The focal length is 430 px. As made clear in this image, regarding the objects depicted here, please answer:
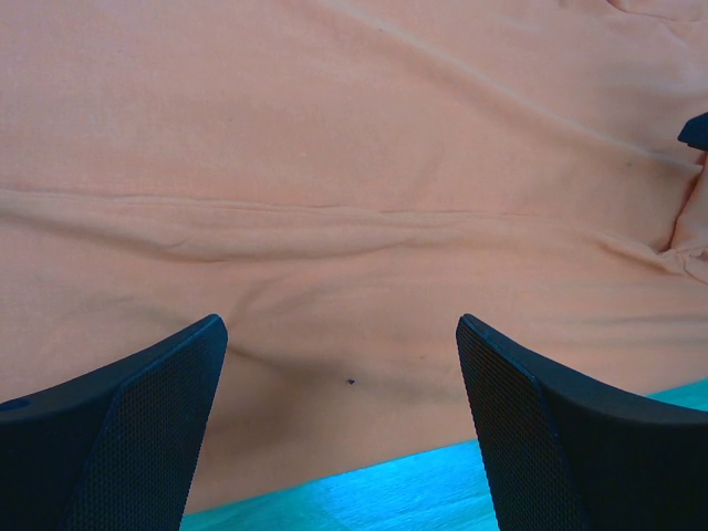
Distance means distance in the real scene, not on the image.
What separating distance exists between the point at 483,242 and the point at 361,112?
0.097 m

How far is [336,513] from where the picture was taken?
0.190m

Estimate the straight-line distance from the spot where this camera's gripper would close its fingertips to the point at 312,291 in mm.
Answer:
57

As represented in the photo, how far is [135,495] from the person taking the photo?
91 mm

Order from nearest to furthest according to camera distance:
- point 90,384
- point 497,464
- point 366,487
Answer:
1. point 90,384
2. point 497,464
3. point 366,487

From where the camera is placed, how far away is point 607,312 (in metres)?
0.263

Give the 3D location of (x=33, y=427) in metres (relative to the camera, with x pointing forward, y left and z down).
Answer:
(0.063, 0.047, 0.023)

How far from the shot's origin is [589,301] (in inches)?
10.21

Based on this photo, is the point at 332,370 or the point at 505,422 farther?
the point at 332,370

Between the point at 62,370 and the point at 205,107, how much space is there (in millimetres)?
127

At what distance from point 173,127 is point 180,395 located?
0.434ft

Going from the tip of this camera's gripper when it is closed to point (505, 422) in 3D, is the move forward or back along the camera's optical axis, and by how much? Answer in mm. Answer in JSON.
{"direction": "back", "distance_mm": 46}

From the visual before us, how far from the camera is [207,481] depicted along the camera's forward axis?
0.175m

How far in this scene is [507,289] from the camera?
0.241m

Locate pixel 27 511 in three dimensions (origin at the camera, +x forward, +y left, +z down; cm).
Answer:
(6.4, 5.0, 3.6)

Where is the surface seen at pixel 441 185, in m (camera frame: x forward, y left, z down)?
(0.238, -0.047, -0.047)

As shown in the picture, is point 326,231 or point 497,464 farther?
point 326,231

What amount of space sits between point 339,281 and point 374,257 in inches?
0.89

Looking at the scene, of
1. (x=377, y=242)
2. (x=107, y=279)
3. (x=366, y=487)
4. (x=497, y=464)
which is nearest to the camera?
(x=497, y=464)

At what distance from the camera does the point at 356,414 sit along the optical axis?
20.1 centimetres

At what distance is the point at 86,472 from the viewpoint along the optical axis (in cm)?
7.5

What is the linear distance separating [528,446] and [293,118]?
0.182 meters

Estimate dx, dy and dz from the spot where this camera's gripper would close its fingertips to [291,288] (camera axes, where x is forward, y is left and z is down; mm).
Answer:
(51, 24, -11)

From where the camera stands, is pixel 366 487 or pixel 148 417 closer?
pixel 148 417

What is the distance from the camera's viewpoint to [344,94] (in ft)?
0.746

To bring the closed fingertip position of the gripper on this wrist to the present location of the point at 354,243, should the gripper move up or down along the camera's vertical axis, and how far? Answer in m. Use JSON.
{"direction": "up", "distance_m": 0.032}

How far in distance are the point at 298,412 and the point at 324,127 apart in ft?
0.455
